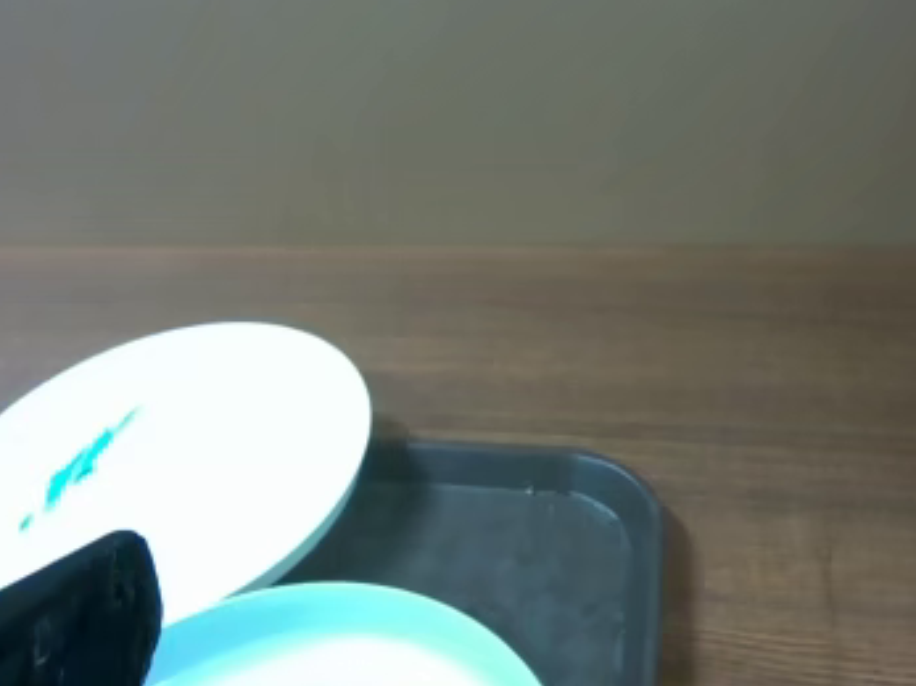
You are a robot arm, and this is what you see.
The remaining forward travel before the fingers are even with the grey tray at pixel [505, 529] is 8.4 inches.
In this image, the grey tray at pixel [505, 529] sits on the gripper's left.
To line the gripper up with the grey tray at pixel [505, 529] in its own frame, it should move 1.2 inches left and 7.3 inches down.
